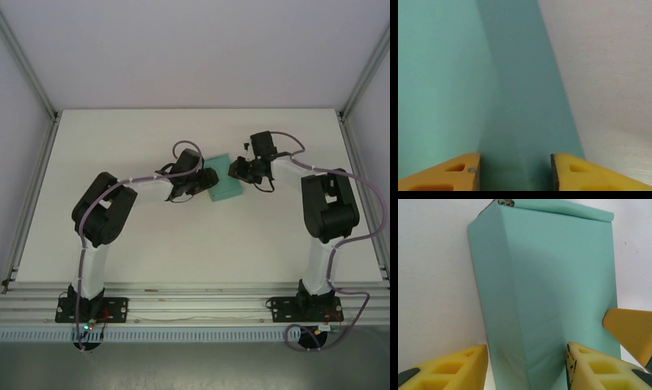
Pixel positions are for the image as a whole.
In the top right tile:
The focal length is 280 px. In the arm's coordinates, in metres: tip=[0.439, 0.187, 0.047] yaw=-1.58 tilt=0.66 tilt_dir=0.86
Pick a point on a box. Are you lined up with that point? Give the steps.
Box: at (429, 86)
Where the gripper would land if lowered straight down: (520, 171)
Gap right in the picture: about -0.032 m
Gap up in the picture: about 0.028 m
Picture right, in the arm's axes = (cos(yaw), sin(yaw)) = (cos(-1.58), sin(-1.58)) = (-0.009, -1.000)
Picture up, in the arm's axes = (-sin(yaw), cos(yaw)) = (1.000, -0.009)
Move = gap right * picture right + gap up * picture up = -0.032 * (-0.009, -1.000) + 0.028 * (1.000, -0.009) = (0.028, 0.032) m
New position = tip + move = (0.439, 0.187) + (0.028, 0.032) = (0.467, 0.219) m
Length of the move = sqrt(0.028^2 + 0.032^2) = 0.043 m
Lined up (within 0.02 m)? 0.043 >= 0.02, so no
